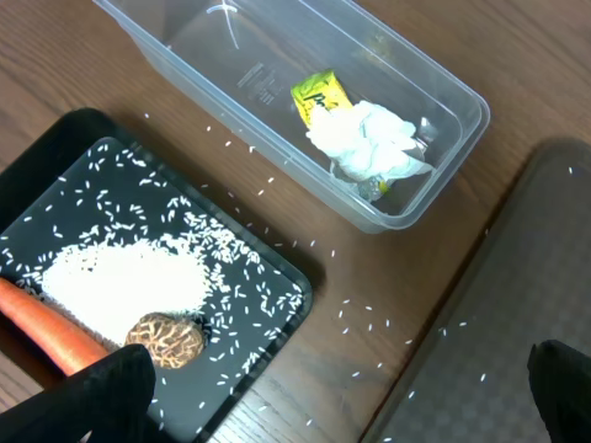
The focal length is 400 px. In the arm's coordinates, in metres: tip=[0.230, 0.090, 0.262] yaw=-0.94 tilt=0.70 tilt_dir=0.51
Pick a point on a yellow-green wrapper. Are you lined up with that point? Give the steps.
Yellow-green wrapper: pixel (319, 91)
Going straight down, the gripper lands at: (309, 331)
Offset right in the picture ~ 0.001 m
Offset up in the picture ~ 0.216 m
Picture right, in the arm's axes = (cos(yaw), sin(yaw)) = (cos(-0.94), sin(-0.94)) = (0.590, -0.808)
Picture up, in the arm's axes = (-sin(yaw), cos(yaw)) = (0.808, 0.590)
Move = offset right * picture right + offset up * picture up = 0.001 * (0.590, -0.808) + 0.216 * (0.808, 0.590) = (0.175, 0.127) m
Target = tip + move = (0.230, 0.090) + (0.175, 0.127) = (0.405, 0.217) m
Distance to move = sqrt(0.175**2 + 0.127**2) = 0.216 m
Lined up (within 0.02 m)? 0.216 >= 0.02, so no
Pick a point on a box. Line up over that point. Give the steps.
Box: pixel (420, 202)
Going straight down, the gripper lands at: (309, 331)
Offset right in the picture ~ 0.076 m
Offset up in the picture ~ 0.096 m
Picture right, in the arm's axes = (cos(yaw), sin(yaw)) = (cos(-0.94), sin(-0.94)) = (0.590, -0.808)
Picture up, in the arm's axes = (-sin(yaw), cos(yaw)) = (0.808, 0.590)
Move = offset right * picture right + offset up * picture up = 0.076 * (0.590, -0.808) + 0.096 * (0.808, 0.590) = (0.122, -0.005) m
Target = tip + move = (0.230, 0.090) + (0.122, -0.005) = (0.352, 0.085) m
Distance to move = sqrt(0.122**2 + (-0.005)**2) = 0.122 m
Lined up to begin with (within 0.02 m)? 0.122 >= 0.02, so no
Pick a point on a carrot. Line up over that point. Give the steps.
Carrot: pixel (37, 331)
Going straight down, the gripper lands at: (309, 331)
Offset right in the picture ~ -0.221 m
Offset up in the picture ~ -0.003 m
Picture right, in the arm's axes = (cos(yaw), sin(yaw)) = (cos(-0.94), sin(-0.94)) = (0.590, -0.808)
Picture up, in the arm's axes = (-sin(yaw), cos(yaw)) = (0.808, 0.590)
Move = offset right * picture right + offset up * picture up = -0.221 * (0.590, -0.808) + (-0.003) * (0.808, 0.590) = (-0.133, 0.177) m
Target = tip + move = (0.230, 0.090) + (-0.133, 0.177) = (0.097, 0.267) m
Distance to move = sqrt((-0.133)**2 + 0.177**2) = 0.221 m
Lined up to begin with (within 0.02 m)? 0.221 >= 0.02, so no
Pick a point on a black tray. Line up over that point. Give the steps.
Black tray: pixel (192, 196)
Going straight down, the gripper lands at: (309, 331)
Offset right in the picture ~ -0.109 m
Offset up in the picture ~ 0.117 m
Picture right, in the arm's axes = (cos(yaw), sin(yaw)) = (cos(-0.94), sin(-0.94)) = (0.590, -0.808)
Picture up, in the arm's axes = (-sin(yaw), cos(yaw)) = (0.808, 0.590)
Move = offset right * picture right + offset up * picture up = -0.109 * (0.590, -0.808) + 0.117 * (0.808, 0.590) = (0.030, 0.157) m
Target = tip + move = (0.230, 0.090) + (0.030, 0.157) = (0.260, 0.247) m
Distance to move = sqrt(0.030**2 + 0.157**2) = 0.160 m
Lined up to begin with (within 0.02 m)? 0.160 >= 0.02, so no
